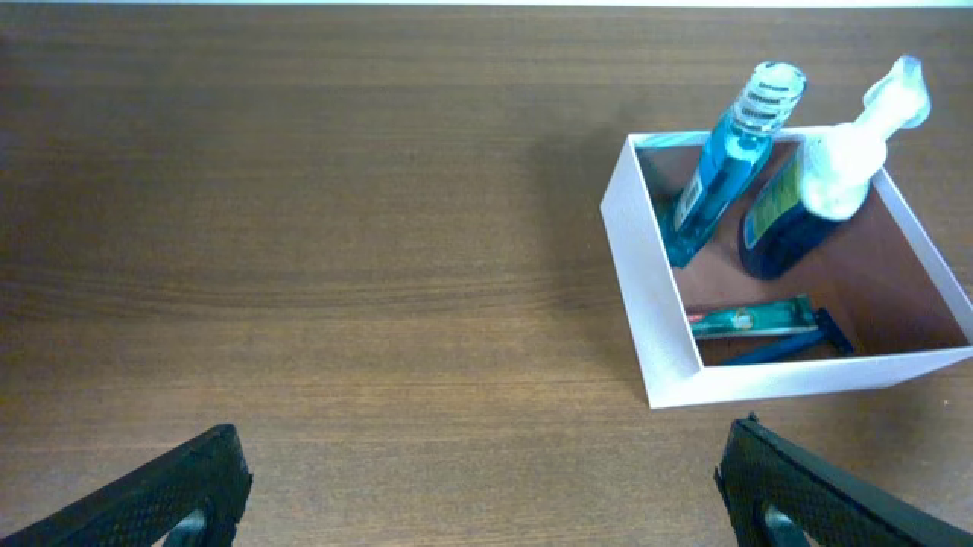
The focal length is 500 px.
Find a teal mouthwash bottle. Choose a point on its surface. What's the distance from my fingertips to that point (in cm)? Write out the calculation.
Where the fingertips would meet: at (483, 449), depth ≈ 9.5 cm
Teal mouthwash bottle: at (738, 146), depth ≈ 32.0 cm
Forward = object depth − fingertip depth = 32.0 − 9.5 = 22.5 cm
Right of the fingertips ≈ 16.4 cm
Down from the fingertips ≈ -11.7 cm
Total distance = √(forward² + right² + down²) = √(22.5² + 16.4² + (-11.7)²) = 30.2 cm
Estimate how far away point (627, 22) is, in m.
0.604
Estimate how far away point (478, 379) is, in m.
0.378
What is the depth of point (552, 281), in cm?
42.1
